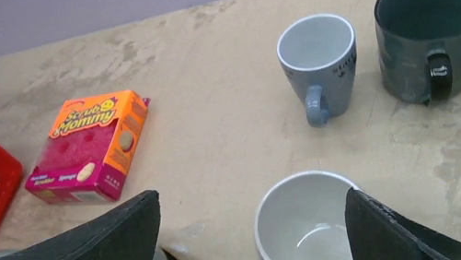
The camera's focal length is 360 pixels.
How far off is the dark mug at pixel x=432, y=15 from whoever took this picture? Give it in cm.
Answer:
About 33.8 centimeters from the camera.
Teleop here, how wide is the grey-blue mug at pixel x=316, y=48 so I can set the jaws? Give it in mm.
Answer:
Somewhere near 62 millimeters.
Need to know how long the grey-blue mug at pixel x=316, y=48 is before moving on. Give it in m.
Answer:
Somewhere around 0.096 meters.
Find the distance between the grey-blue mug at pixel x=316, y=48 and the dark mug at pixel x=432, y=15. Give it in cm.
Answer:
roughly 11.3 centimeters
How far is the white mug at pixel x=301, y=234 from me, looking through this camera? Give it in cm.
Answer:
About 31.4 centimeters.
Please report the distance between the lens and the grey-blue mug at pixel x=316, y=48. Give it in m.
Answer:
Estimated at 0.349 meters.
